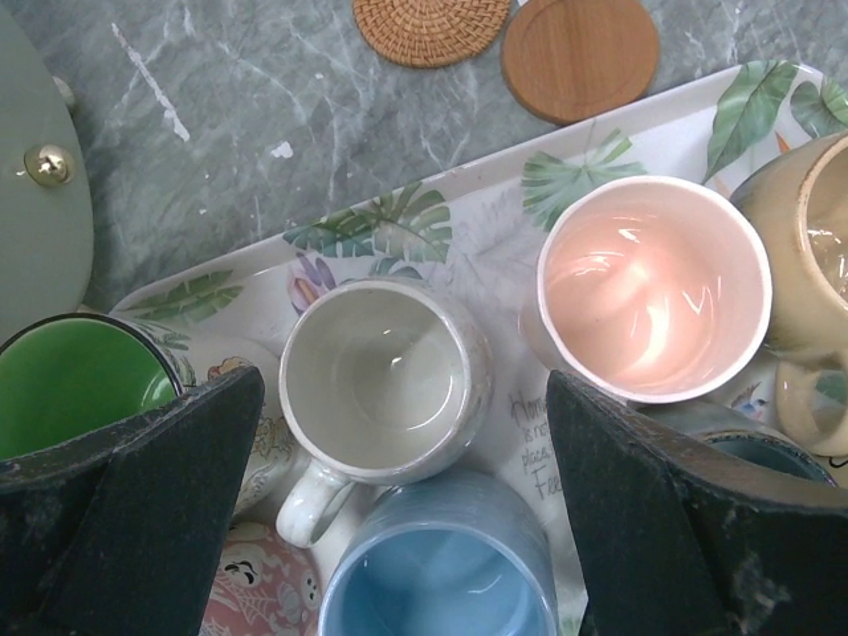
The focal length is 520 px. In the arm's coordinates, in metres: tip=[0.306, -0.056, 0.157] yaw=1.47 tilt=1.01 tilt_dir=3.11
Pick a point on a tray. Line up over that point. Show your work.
Tray: at (464, 231)
Going straight down, the gripper lands at: (455, 389)
Error right in the picture ≈ 0.005 m
Error up in the picture ≈ 0.090 m
Picture right, in the arm's axes = (cos(yaw), sin(yaw)) = (cos(1.47), sin(1.47)) = (0.101, 0.995)
Picture up, in the arm's axes = (-sin(yaw), cos(yaw)) = (-0.995, 0.101)
Move = error right · picture right + error up · picture up = 0.005 · (0.101, 0.995) + 0.090 · (-0.995, 0.101) = (-0.089, 0.014) m
Goal = tip + move = (0.306, -0.056) + (-0.089, 0.014) = (0.217, -0.042) m
Distance to move = √((-0.089)² + 0.014²) = 0.090 m
Lined up before moving (within 0.02 m)? 0.090 ≥ 0.02, so no
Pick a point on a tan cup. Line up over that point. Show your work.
Tan cup: at (796, 195)
Going straight down, the gripper lands at: (455, 389)
Error right in the picture ≈ 0.135 m
Error up in the picture ≈ 0.073 m
Picture right, in the arm's axes = (cos(yaw), sin(yaw)) = (cos(1.47), sin(1.47)) = (0.101, 0.995)
Picture up, in the arm's axes = (-sin(yaw), cos(yaw)) = (-0.995, 0.101)
Move = error right · picture right + error up · picture up = 0.135 · (0.101, 0.995) + 0.073 · (-0.995, 0.101) = (-0.059, 0.142) m
Goal = tip + move = (0.306, -0.056) + (-0.059, 0.142) = (0.247, 0.086) m
Distance to move = √((-0.059)² + 0.142²) = 0.154 m
Lined up before moving (within 0.02 m)? 0.154 ≥ 0.02, so no
